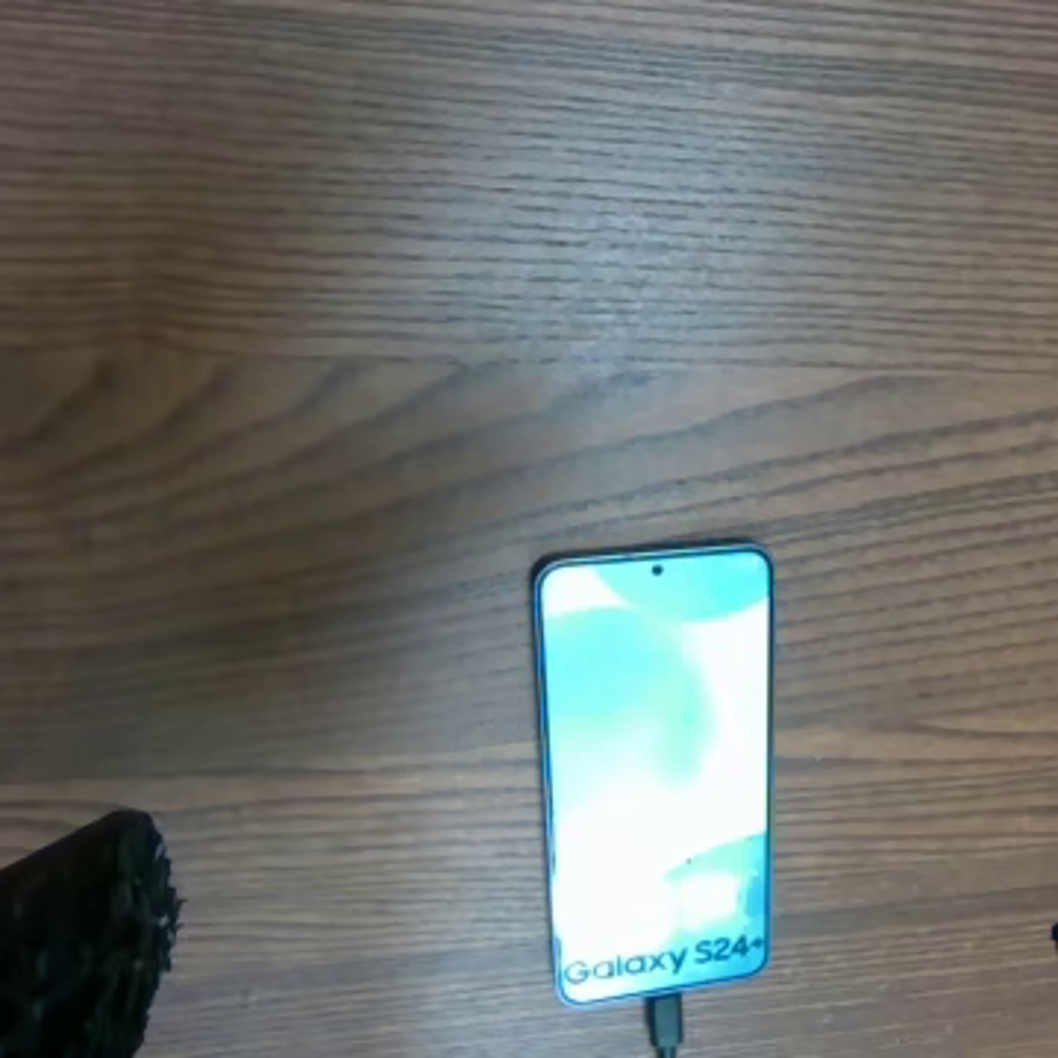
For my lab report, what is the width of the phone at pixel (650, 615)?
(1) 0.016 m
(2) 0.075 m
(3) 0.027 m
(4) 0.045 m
(2) 0.075 m
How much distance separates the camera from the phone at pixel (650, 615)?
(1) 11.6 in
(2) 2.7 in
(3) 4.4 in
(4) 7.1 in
(1) 11.6 in
